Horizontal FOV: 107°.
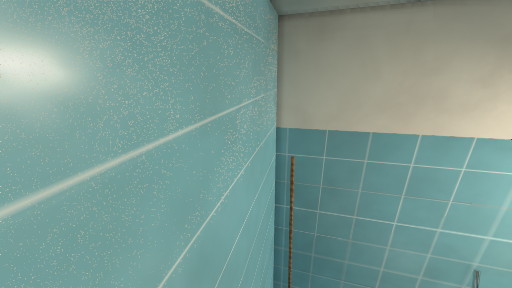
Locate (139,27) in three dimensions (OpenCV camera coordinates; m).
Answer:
(-0.140, -0.140, 0.229)

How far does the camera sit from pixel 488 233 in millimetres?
1163

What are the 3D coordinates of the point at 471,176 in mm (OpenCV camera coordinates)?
(1229, 185, 1085)

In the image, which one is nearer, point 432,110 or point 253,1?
point 253,1

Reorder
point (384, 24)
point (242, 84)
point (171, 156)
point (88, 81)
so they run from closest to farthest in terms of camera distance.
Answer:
point (88, 81), point (171, 156), point (242, 84), point (384, 24)

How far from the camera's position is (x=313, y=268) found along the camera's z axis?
162.3 cm

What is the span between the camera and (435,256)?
1301 millimetres

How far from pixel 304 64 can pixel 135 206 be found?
3.680 feet

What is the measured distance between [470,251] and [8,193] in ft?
6.613

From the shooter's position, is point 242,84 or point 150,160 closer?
point 150,160

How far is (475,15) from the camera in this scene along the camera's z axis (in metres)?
0.867

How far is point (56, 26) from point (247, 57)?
0.516 metres

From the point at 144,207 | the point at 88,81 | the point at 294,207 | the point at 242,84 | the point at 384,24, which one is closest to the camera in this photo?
the point at 88,81

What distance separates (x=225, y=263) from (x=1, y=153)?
56.0cm

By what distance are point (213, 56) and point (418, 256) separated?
182.3cm

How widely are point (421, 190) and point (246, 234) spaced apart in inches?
45.16

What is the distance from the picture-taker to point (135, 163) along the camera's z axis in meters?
0.238

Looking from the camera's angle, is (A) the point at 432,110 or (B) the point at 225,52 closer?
(B) the point at 225,52

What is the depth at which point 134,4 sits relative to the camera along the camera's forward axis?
0.724ft

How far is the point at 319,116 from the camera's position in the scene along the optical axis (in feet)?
3.917

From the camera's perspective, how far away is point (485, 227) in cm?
115.6

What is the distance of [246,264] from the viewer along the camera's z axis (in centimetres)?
79.9

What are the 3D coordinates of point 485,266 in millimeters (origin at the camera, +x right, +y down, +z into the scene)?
(1489, 795, 1235)
